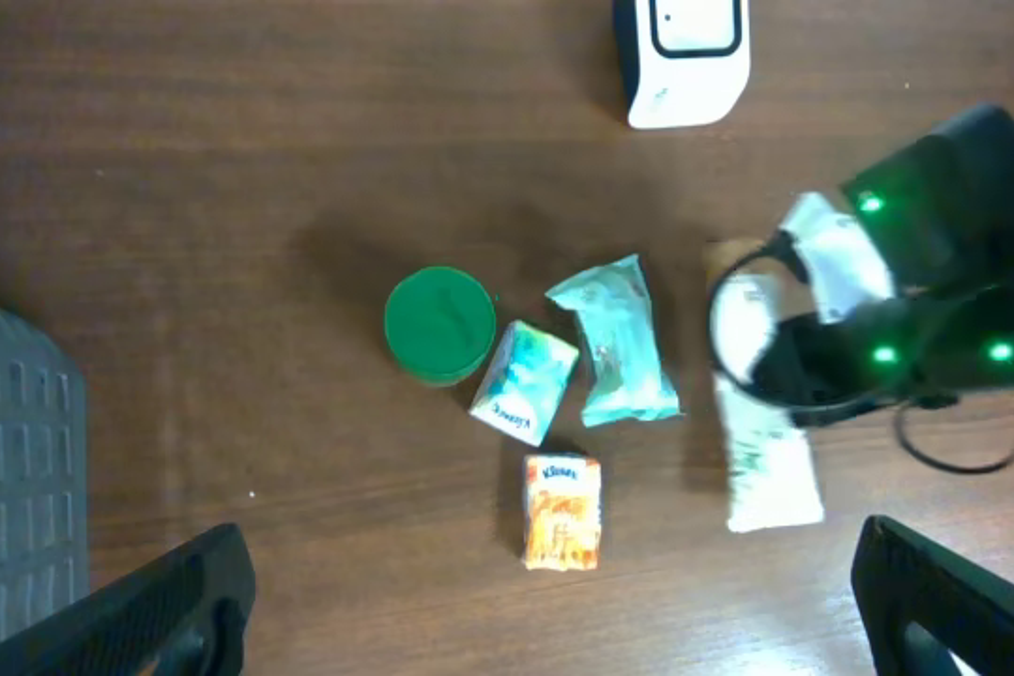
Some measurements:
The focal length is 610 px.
Does the green screw lid measure narrower than 35 mm?
No
Someone wants to drag the teal packet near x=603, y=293 to the green screw lid. Do they drag it right or left in the picture?
Left
